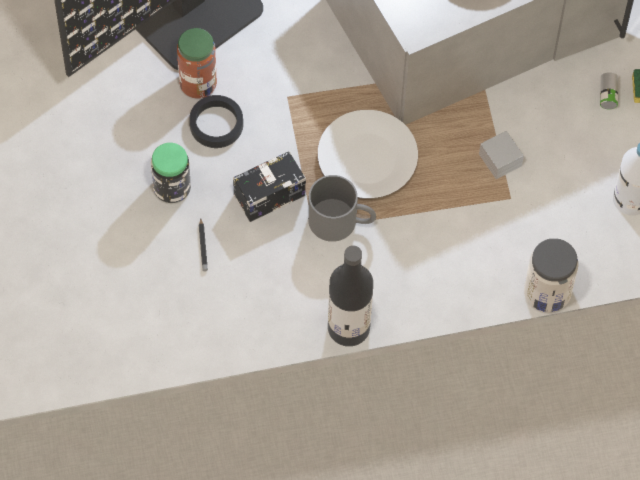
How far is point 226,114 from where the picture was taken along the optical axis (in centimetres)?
457.0

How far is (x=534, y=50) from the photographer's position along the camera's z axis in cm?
456.0

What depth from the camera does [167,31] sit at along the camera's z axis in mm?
4636

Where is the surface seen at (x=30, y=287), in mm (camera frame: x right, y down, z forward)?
(-519, 85, 4408)

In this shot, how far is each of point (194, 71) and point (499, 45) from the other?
0.558m

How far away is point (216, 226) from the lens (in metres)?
4.467

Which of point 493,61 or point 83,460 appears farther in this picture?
point 83,460

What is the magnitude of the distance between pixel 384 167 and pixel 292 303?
0.322 meters

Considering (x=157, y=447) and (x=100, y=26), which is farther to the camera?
(x=157, y=447)

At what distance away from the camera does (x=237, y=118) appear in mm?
4539

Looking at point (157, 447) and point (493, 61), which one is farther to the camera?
point (157, 447)

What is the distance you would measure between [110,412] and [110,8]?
1047 millimetres

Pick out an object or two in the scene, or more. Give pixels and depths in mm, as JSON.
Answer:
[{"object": "jar", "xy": [551, 275], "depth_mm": 4277}, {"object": "pencil", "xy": [203, 246], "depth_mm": 4439}]

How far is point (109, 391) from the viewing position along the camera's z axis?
4.321m

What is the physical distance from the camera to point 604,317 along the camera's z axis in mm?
5216

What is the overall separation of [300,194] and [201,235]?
0.645 feet

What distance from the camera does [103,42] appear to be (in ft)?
14.686

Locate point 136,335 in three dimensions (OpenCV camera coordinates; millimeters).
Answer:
(-326, 170, 4370)
